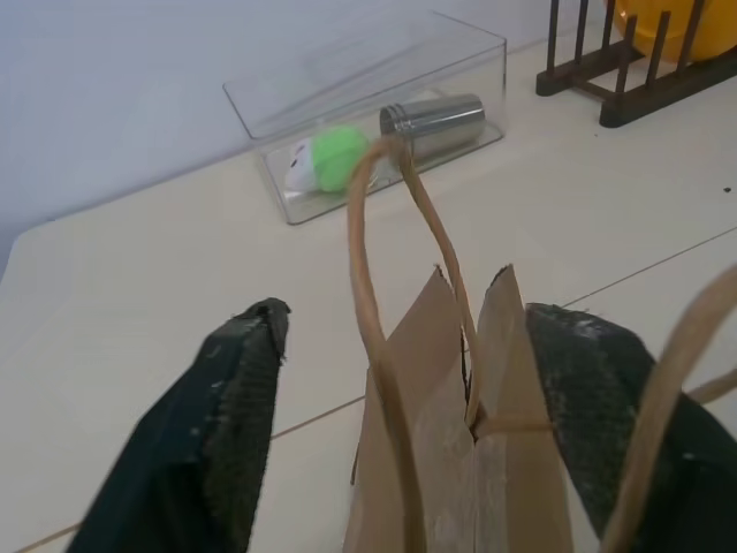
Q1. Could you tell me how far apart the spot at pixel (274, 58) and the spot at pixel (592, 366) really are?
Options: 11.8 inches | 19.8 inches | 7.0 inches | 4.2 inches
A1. 19.8 inches

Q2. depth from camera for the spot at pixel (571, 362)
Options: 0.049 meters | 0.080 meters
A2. 0.080 meters

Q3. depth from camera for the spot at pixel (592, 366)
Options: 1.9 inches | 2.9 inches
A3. 2.9 inches

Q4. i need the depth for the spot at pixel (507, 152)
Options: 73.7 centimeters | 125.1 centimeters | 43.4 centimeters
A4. 43.4 centimeters

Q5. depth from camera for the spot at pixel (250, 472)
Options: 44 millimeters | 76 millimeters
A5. 76 millimeters

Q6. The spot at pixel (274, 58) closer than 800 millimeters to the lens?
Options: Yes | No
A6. Yes

